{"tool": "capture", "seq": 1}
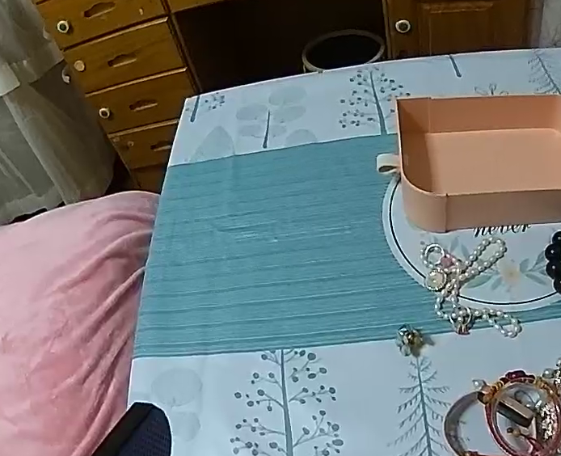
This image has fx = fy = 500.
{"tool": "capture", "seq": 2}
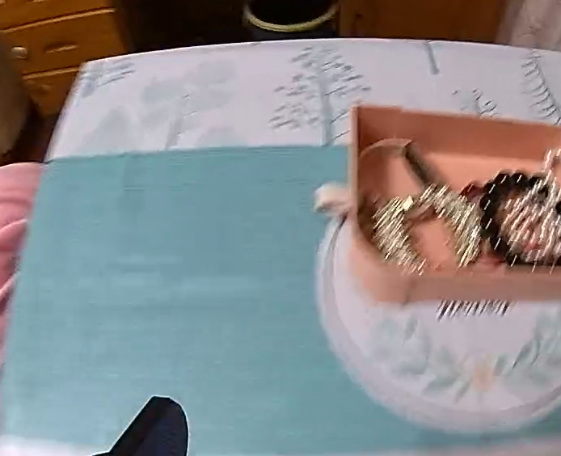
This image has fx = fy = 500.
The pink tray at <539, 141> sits 337 mm from the camera.
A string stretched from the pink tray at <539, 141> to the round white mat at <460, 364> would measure 183 mm.
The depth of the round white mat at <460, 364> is 283 mm.
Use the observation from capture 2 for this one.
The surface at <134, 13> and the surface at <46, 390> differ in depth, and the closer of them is the surface at <46, 390>.
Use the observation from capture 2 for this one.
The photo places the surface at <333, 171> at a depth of 369 mm.
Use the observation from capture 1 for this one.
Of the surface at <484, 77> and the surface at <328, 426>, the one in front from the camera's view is the surface at <328, 426>.
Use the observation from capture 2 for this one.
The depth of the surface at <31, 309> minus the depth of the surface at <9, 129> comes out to -895 mm.
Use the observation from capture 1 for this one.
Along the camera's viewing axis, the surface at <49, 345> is 613 mm out.
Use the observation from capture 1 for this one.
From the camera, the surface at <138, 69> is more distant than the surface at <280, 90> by 626 mm.
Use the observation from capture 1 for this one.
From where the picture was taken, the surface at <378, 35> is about 1408 mm away.
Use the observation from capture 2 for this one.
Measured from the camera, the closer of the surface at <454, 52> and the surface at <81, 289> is the surface at <81, 289>.
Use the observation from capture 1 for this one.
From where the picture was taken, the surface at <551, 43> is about 903 mm away.
